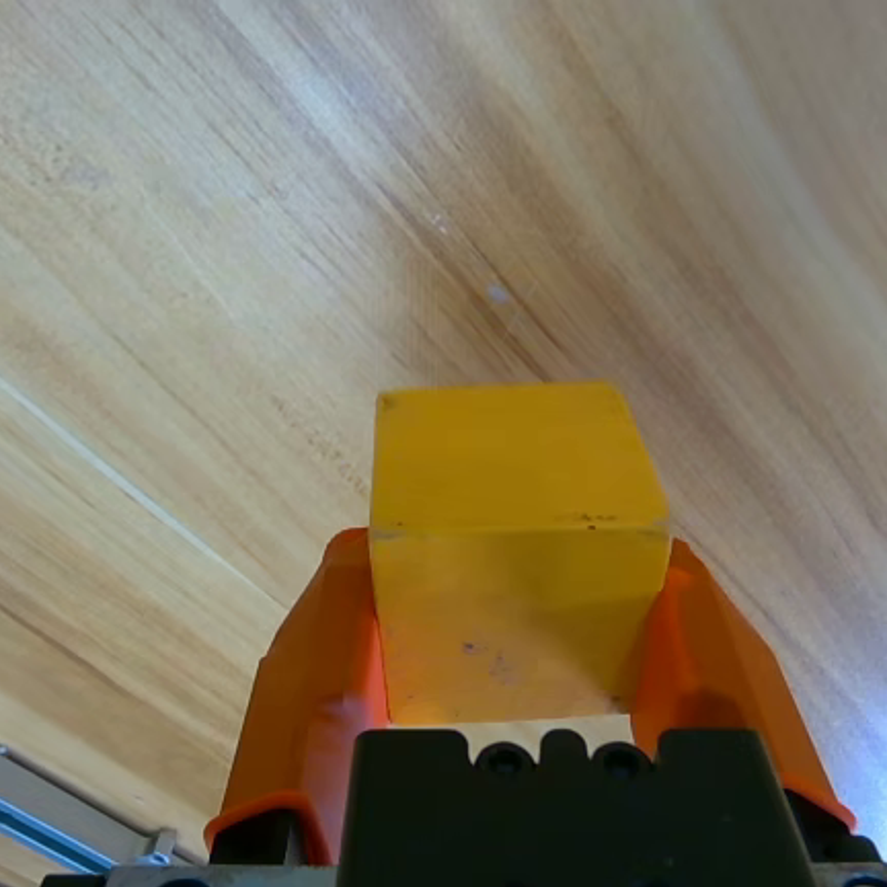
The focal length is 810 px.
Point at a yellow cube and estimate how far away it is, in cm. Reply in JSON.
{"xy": [520, 508], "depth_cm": 11.3}
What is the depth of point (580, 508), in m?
0.113
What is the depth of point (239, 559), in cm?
21.1
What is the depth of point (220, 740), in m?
0.252
